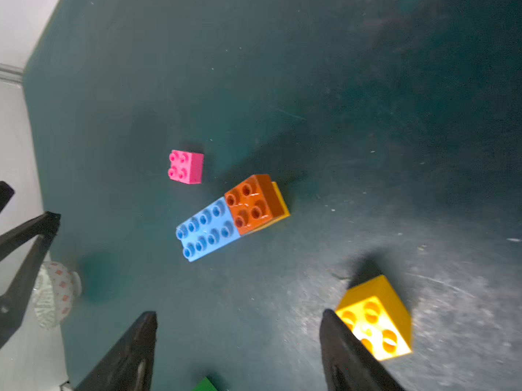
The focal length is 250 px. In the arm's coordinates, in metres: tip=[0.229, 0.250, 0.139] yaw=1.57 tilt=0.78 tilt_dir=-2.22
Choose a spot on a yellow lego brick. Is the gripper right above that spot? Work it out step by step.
Yellow lego brick: pixel (372, 311)
Spot straight below the gripper: (333, 251)
Error right in the picture ≈ 0.034 m
Error up in the picture ≈ -0.021 m
Picture right, in the arm's axes = (cos(yaw), sin(yaw)) = (cos(1.57), sin(1.57)) = (0.001, 1.000)
Picture up, in the arm's axes = (-sin(yaw), cos(yaw)) = (-1.000, 0.001)
Move = error right × picture right + error up × picture up = 0.034 × (0.001, 1.000) + (-0.021) × (-1.000, 0.001) = (0.021, 0.034) m
Goal = tip + move = (0.229, 0.250) + (0.021, 0.034) = (0.250, 0.284) m
Length of the move = √(0.021² + 0.034²) = 0.040 m
Lined up (within 0.02 m)? 0.040 ≥ 0.02, so no
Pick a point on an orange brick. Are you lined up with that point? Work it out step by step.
Orange brick: pixel (253, 203)
Spot straight below the gripper: (333, 251)
Error right in the picture ≈ -0.039 m
Error up in the picture ≈ 0.037 m
Picture right, in the arm's axes = (cos(yaw), sin(yaw)) = (cos(1.57), sin(1.57)) = (0.001, 1.000)
Picture up, in the arm's axes = (-sin(yaw), cos(yaw)) = (-1.000, 0.001)
Move = error right × picture right + error up × picture up = -0.039 × (0.001, 1.000) + 0.037 × (-1.000, 0.001) = (-0.037, -0.039) m
Goal = tip + move = (0.229, 0.250) + (-0.037, -0.039) = (0.192, 0.211) m
Length of the move = √((-0.037)² + (-0.039)²) = 0.054 m
Lined up (within 0.02 m)? 0.054 ≥ 0.02, so no
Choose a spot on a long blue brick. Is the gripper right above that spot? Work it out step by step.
Long blue brick: pixel (207, 232)
Spot straight below the gripper: (333, 251)
Error right in the picture ≈ -0.082 m
Error up in the picture ≈ 0.012 m
Picture right, in the arm's axes = (cos(yaw), sin(yaw)) = (cos(1.57), sin(1.57)) = (0.001, 1.000)
Picture up, in the arm's axes = (-sin(yaw), cos(yaw)) = (-1.000, 0.001)
Move = error right × picture right + error up × picture up = -0.082 × (0.001, 1.000) + 0.012 × (-1.000, 0.001) = (-0.012, -0.082) m
Goal = tip + move = (0.229, 0.250) + (-0.012, -0.082) = (0.217, 0.168) m
Length of the move = √((-0.012)² + (-0.082)²) = 0.083 m
Lined up (within 0.02 m)? 0.083 ≥ 0.02, so no
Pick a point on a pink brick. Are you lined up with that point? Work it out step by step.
Pink brick: pixel (187, 162)
Spot straight below the gripper: (333, 251)
Error right in the picture ≈ -0.148 m
Error up in the picture ≈ 0.070 m
Picture right, in the arm's axes = (cos(yaw), sin(yaw)) = (cos(1.57), sin(1.57)) = (0.001, 1.000)
Picture up, in the arm's axes = (-sin(yaw), cos(yaw)) = (-1.000, 0.001)
Move = error right × picture right + error up × picture up = -0.148 × (0.001, 1.000) + 0.070 × (-1.000, 0.001) = (-0.070, -0.148) m
Goal = tip + move = (0.229, 0.250) + (-0.070, -0.148) = (0.159, 0.102) m
Length of the move = √((-0.070)² + (-0.148)²) = 0.164 m
Lined up (within 0.02 m)? 0.164 ≥ 0.02, so no
